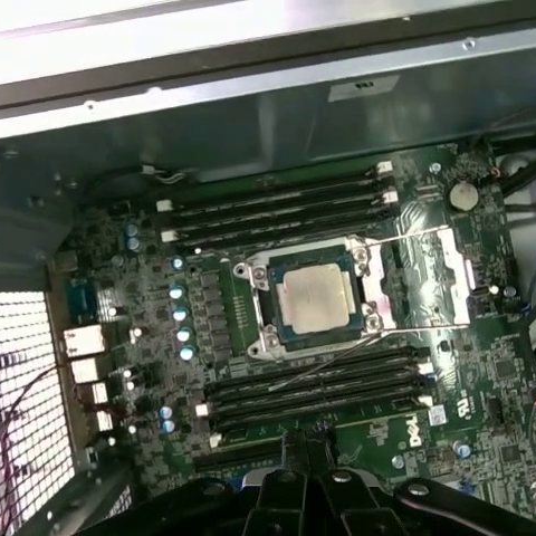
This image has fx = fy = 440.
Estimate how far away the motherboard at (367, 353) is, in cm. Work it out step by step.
Physical span: about 28.9 cm
Edges: (106, 390), (520, 332)
Apparent span = sqrt((520 - 106)^2 + (390 - 332)^2) = 418 px
Depth = focal length * physical span / apparent span = 440 * 28.9 / 418 = 30.4 cm
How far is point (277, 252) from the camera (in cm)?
30.5
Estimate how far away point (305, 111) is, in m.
0.21
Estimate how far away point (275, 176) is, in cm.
30.8
